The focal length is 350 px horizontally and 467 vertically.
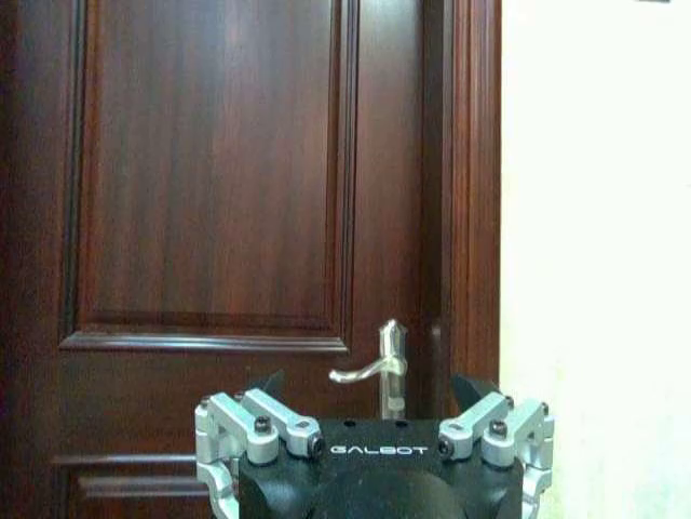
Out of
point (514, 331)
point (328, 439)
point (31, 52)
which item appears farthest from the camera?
point (31, 52)

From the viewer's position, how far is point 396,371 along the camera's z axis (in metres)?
0.517

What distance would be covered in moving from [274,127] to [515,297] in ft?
1.307

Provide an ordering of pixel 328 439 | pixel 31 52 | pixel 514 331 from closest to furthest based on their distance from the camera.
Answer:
pixel 328 439
pixel 514 331
pixel 31 52

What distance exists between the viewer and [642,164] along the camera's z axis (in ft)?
1.611

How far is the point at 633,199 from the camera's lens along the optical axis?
48.8 centimetres

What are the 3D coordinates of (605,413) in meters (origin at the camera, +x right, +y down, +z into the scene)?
(0.346, 0.153, 0.473)

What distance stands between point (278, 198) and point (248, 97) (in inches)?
5.01

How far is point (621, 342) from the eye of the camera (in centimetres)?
47.8

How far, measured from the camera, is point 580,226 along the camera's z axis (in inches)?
18.91

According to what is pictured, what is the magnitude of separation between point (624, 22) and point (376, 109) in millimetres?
364

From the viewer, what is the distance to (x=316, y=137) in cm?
55.0

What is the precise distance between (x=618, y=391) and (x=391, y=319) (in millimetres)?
317

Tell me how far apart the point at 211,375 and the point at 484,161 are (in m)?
0.448

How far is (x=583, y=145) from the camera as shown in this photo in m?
0.486

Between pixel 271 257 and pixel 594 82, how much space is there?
19.78 inches

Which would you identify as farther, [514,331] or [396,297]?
[396,297]

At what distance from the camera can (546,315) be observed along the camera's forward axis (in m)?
0.471

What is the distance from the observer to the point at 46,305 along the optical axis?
0.507 meters

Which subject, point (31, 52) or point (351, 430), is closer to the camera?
point (351, 430)

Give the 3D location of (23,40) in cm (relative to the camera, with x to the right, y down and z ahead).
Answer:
(-48.3, -24.7, 51.6)

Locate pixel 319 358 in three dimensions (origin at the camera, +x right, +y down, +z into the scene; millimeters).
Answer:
(-48, 108, 532)
